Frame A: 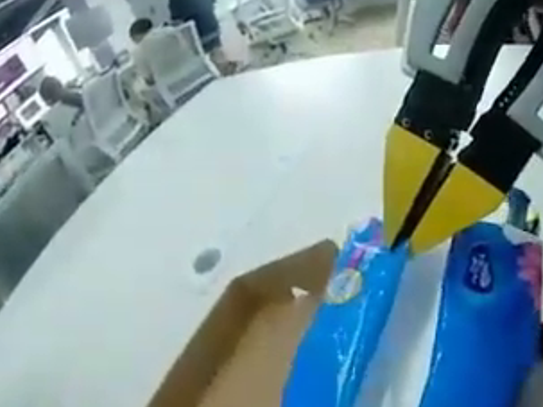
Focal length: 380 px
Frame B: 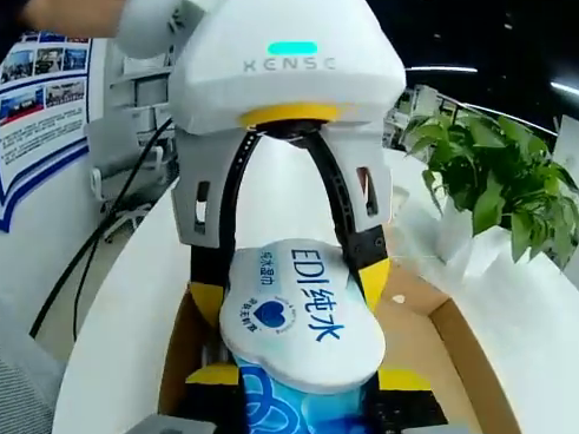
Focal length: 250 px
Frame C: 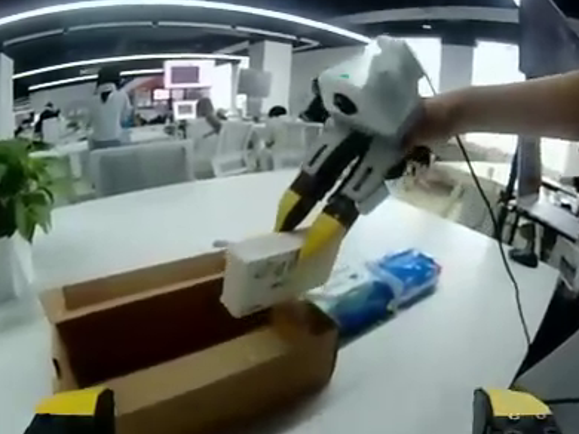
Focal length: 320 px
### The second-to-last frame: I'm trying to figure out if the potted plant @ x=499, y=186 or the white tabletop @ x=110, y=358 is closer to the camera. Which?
the white tabletop

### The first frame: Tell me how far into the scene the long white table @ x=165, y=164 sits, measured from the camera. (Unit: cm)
82.6cm

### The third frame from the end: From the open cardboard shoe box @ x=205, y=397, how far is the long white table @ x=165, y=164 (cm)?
60.4cm

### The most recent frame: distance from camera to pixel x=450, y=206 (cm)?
239.4cm

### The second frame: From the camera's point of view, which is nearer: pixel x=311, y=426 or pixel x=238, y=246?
pixel x=311, y=426

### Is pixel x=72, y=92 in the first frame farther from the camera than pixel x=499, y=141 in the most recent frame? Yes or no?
no

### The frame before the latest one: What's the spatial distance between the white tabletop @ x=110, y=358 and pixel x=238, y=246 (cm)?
27.2cm

